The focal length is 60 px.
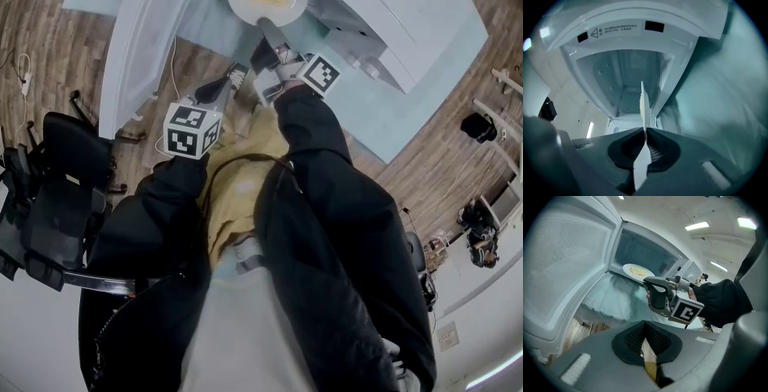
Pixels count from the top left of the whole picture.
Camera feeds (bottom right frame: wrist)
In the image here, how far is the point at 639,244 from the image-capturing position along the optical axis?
367mm

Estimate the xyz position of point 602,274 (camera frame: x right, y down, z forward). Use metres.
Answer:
(-0.190, -0.083, 0.218)

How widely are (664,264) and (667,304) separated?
29.0cm

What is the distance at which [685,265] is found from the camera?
22.0 centimetres

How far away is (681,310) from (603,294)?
23.5cm

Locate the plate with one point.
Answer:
(638,270)

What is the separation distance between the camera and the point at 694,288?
0.136 meters

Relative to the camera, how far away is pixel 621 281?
262mm

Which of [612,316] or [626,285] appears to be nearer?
[612,316]

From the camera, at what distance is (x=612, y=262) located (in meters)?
0.236

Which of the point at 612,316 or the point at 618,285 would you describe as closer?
the point at 612,316

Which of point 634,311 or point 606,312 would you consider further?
point 634,311

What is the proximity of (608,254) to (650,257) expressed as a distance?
1.083ft

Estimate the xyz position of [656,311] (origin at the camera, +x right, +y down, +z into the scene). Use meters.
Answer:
(0.034, 0.058, 0.174)

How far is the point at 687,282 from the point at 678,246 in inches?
161.23

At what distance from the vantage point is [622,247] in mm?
270

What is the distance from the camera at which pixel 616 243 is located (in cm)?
18.5

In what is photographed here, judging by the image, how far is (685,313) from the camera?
0.108m
